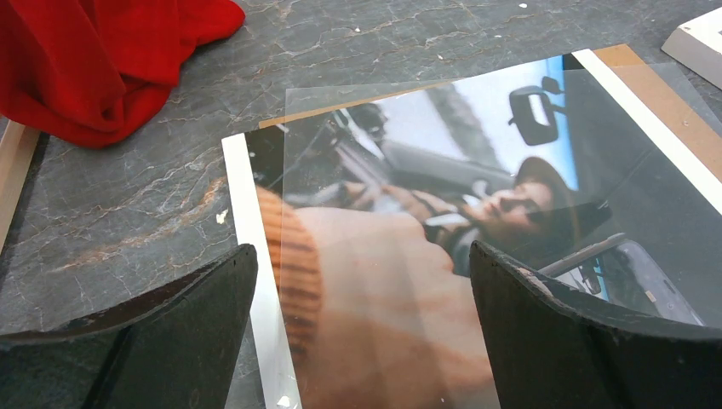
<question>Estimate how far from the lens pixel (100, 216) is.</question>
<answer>23.3 cm</answer>
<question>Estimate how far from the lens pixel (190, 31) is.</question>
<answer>28.7 cm</answer>
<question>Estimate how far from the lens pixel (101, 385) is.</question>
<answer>6.2 cm</answer>
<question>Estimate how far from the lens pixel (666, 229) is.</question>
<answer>21.6 cm</answer>
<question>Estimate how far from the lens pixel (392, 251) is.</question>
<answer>21.4 cm</answer>
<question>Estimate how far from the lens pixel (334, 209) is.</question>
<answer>22.9 cm</answer>
